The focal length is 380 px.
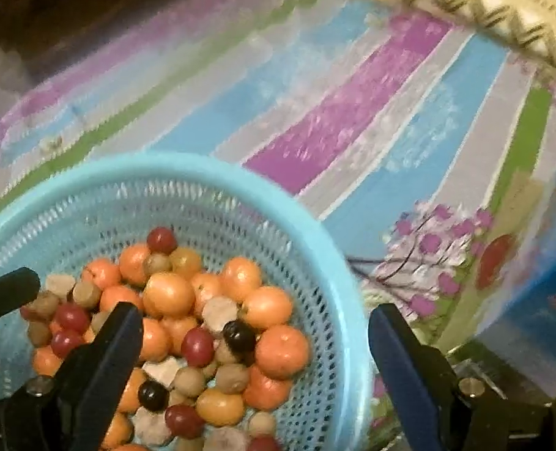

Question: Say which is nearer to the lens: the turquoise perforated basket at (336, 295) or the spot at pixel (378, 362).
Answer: spot at pixel (378, 362)

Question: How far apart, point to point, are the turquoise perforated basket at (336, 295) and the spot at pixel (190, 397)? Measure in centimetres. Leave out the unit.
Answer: 14.5

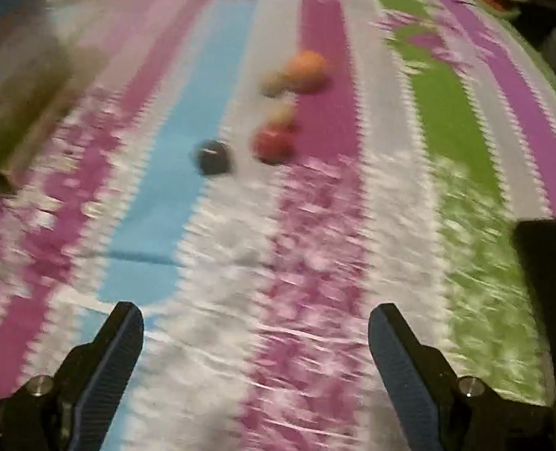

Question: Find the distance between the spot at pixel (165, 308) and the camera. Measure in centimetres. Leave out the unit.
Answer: 22.3

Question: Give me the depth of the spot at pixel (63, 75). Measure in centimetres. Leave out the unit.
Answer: 34.8

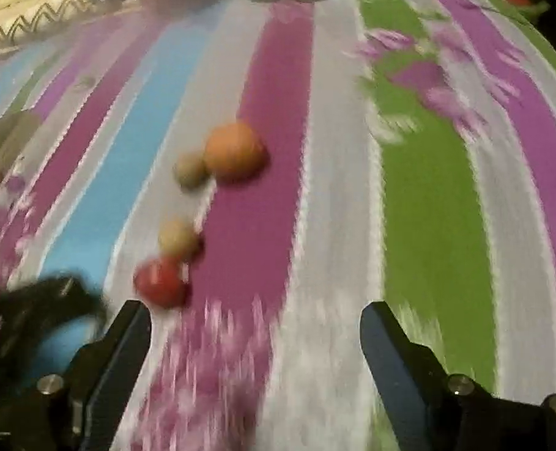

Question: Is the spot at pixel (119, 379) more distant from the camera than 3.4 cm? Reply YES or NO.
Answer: YES

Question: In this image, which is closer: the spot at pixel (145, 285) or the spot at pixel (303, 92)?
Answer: spot at pixel (145, 285)

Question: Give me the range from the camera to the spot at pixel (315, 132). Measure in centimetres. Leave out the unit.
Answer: 26.3

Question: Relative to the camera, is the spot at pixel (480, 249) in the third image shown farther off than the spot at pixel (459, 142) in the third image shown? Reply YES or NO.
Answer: NO

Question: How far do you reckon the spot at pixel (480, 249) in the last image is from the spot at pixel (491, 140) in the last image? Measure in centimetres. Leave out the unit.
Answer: 8.7

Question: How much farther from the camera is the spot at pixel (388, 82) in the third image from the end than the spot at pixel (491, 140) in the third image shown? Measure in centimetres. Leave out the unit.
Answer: 26.7

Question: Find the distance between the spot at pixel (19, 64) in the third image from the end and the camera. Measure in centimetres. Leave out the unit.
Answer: 103.6

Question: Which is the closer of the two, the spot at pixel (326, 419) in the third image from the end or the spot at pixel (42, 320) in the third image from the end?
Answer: spot at pixel (326, 419) in the third image from the end

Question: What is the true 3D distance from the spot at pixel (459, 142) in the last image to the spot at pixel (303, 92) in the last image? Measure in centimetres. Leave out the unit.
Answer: 13.2

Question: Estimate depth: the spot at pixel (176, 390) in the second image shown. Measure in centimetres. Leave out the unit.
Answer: 18.7

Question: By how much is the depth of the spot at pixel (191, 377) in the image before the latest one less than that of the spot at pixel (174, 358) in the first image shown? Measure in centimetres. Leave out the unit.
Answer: 9.3

